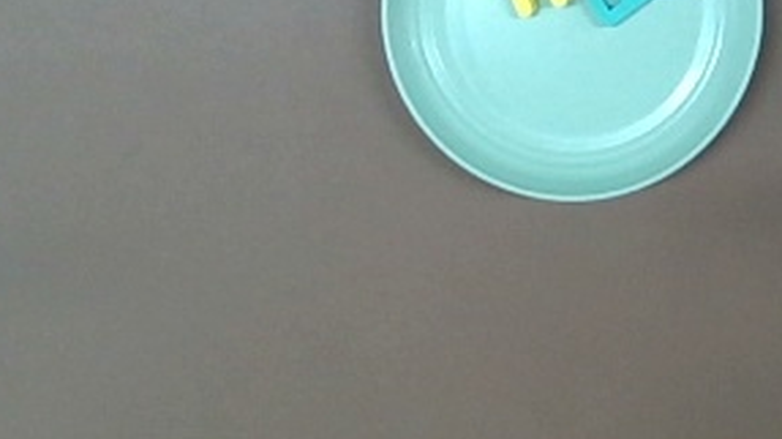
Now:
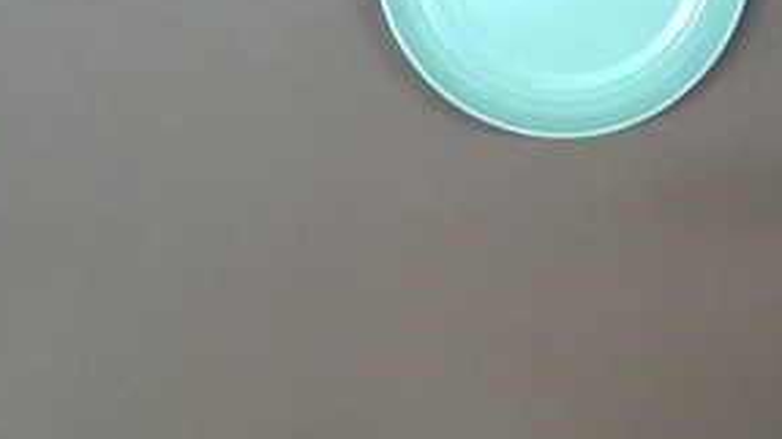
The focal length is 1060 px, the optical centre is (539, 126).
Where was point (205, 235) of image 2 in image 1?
[216, 296]
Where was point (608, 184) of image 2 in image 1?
[619, 245]
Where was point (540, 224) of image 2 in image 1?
[551, 286]
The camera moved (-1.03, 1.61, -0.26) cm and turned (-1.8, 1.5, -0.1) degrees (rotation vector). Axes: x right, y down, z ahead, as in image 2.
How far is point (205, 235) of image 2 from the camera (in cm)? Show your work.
Same point in image 1: (216, 296)
Lens distortion: small
Corrected for the turn = (216, 296) rotated by (1.8, -1.5, 0.1) degrees = (187, 263)
Parallax in y = 263 - 235 = 28 px
Pixels from centre = 263 - 126 = 137 px
Depth = (focal length * move down - pixels from centre * move ahead) / parallax = (1060 * 1.61 - 137 * (-0.26)) / 28 = (1706.6 - (-35.62)) / 28 = 1742.22 / 28 = 62.2 cm
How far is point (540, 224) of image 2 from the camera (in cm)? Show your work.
Same point in image 1: (551, 286)
Lens distortion: small
Corrected for the turn = (551, 286) rotated by (1.8, -1.5, 0.1) degrees = (523, 252)
Parallax in y = 252 - 224 = 28 px
Pixels from centre = 252 - 126 = 126 px
Depth = (focal length * move down - pixels from centre * move ahead) / parallax = (1060 * 1.61 - 126 * (-0.26)) / 28 = (1706.6 - (-32.76)) / 28 = 1739.36 / 28 = 62.1 cm
